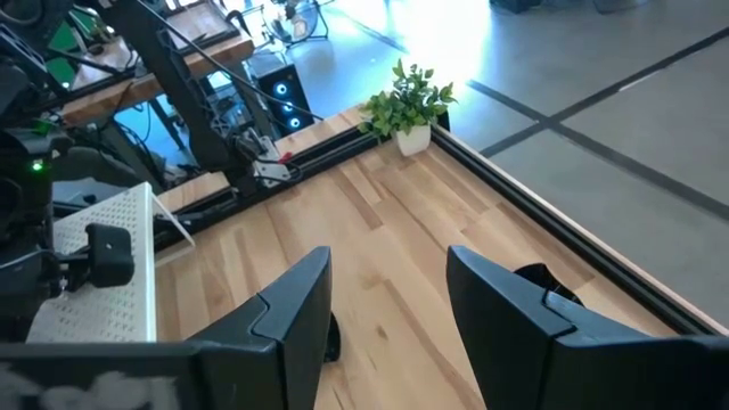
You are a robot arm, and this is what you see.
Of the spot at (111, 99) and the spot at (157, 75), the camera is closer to the spot at (157, 75).
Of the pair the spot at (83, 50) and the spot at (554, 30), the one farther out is the spot at (554, 30).
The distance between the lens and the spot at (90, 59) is 1.83 m.
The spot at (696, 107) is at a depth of 1.88 m.
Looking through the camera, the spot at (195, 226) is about 0.70 m away.
